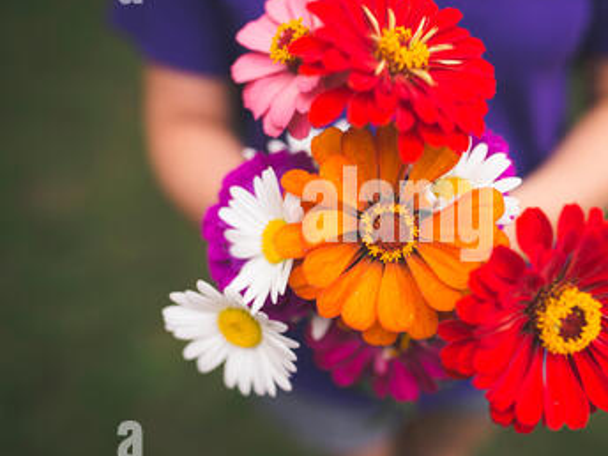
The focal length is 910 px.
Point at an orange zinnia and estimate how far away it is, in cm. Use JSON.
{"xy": [382, 235], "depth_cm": 36.8}
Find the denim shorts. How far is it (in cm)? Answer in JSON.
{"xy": [356, 409], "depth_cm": 69.5}
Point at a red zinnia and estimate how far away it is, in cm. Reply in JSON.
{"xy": [559, 320], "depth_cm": 36.3}
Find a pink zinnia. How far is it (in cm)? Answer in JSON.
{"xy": [276, 59], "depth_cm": 37.5}
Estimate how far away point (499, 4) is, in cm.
55.0
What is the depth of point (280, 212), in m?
0.381
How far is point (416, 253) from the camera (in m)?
0.371
